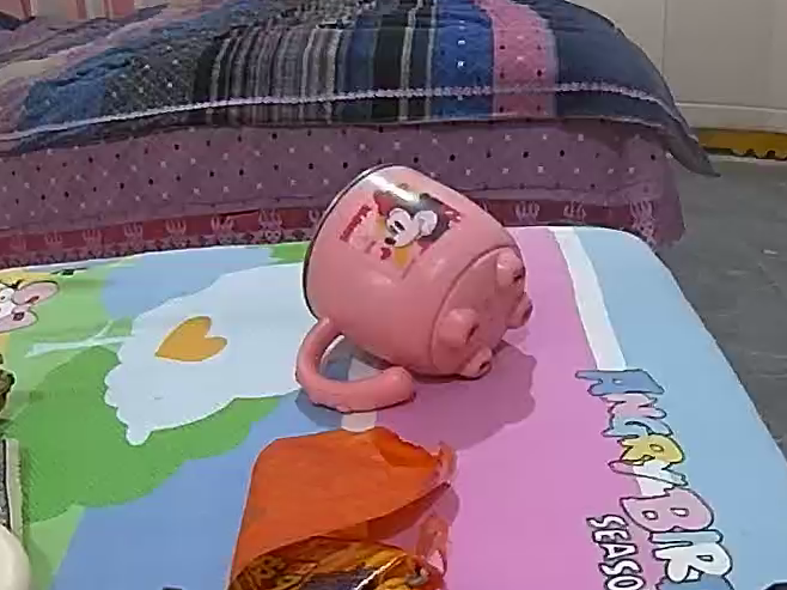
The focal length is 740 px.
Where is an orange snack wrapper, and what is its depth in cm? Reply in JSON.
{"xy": [312, 567], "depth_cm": 19.8}
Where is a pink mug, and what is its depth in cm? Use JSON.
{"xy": [412, 275], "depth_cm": 27.3}
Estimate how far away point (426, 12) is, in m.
1.098
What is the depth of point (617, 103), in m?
0.947
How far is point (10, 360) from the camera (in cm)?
32.3
